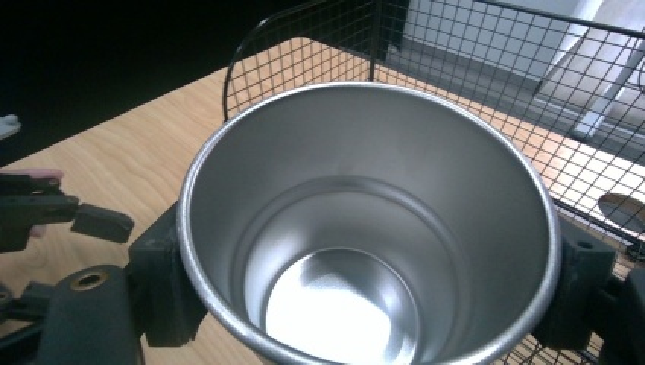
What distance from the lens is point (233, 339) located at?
0.249m

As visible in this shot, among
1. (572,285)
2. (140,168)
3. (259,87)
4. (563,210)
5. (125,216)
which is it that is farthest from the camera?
(259,87)

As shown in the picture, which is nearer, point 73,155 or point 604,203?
point 604,203

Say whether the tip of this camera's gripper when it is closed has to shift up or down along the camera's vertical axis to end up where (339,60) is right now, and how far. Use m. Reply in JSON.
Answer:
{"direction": "up", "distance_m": 0.213}

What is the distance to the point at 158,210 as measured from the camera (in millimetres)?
339

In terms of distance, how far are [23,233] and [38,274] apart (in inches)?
3.32

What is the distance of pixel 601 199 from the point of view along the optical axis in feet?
1.096

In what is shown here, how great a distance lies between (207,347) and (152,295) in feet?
0.698

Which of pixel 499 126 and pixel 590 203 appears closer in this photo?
pixel 590 203

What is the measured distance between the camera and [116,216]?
10.11 inches

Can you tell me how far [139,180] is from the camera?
37.0 cm

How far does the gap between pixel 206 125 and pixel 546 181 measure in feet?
1.353

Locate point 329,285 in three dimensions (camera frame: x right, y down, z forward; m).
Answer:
(0.003, 0.038, 0.123)

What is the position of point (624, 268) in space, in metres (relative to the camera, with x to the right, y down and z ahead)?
(0.257, 0.073, 0.279)

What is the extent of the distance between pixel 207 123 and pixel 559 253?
0.433 meters

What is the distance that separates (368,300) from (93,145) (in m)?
0.437

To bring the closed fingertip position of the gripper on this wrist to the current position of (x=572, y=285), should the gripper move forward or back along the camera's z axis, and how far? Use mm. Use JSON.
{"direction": "back", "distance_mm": 47}

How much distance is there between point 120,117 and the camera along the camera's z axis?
45.6cm

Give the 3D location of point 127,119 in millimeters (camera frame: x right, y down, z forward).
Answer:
(-268, -86, 453)

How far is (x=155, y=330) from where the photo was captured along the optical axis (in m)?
0.069

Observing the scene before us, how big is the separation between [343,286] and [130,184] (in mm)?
330

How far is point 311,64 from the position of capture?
55.2 centimetres

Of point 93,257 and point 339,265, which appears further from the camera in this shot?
point 93,257

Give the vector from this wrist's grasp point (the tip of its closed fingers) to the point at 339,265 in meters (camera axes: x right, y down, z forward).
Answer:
(-0.002, 0.026, 0.017)

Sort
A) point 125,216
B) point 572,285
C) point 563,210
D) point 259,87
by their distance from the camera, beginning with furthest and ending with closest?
point 259,87 > point 563,210 > point 125,216 > point 572,285

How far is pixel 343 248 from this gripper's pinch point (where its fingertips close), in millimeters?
29

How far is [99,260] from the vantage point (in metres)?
0.300
